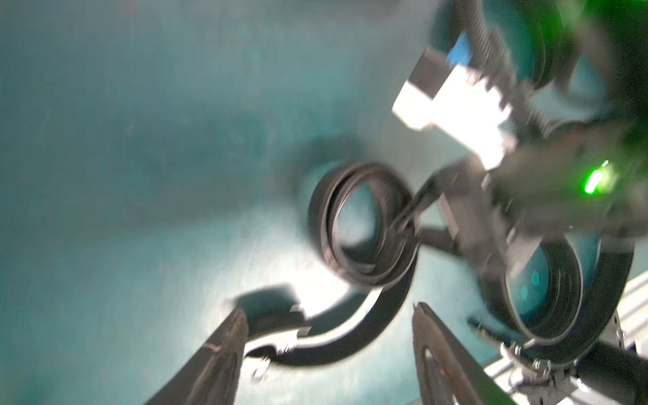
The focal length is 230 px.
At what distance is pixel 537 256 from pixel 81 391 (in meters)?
0.498

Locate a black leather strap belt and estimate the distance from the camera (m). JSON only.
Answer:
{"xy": [321, 220], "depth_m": 0.180}

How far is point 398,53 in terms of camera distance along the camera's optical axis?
0.863ft

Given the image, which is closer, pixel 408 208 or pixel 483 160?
pixel 483 160

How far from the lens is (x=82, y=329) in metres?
0.173

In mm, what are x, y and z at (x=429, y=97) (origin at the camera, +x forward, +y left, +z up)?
(154, -74, 64)

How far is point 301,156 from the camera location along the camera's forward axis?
227mm

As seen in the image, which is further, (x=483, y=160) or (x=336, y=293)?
(x=336, y=293)

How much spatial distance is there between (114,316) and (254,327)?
10.9 centimetres

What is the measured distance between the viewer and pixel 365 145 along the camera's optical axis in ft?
0.808

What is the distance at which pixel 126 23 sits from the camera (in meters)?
0.190

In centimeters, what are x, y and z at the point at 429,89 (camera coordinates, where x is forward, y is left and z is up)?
(15.4, -7.3, 6.9)

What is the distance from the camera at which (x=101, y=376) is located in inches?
6.89

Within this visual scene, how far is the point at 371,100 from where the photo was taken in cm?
25.1

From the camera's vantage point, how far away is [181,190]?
0.196 meters

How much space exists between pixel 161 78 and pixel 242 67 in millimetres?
69

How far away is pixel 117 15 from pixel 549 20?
500mm

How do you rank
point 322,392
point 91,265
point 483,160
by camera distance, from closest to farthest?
1. point 483,160
2. point 91,265
3. point 322,392
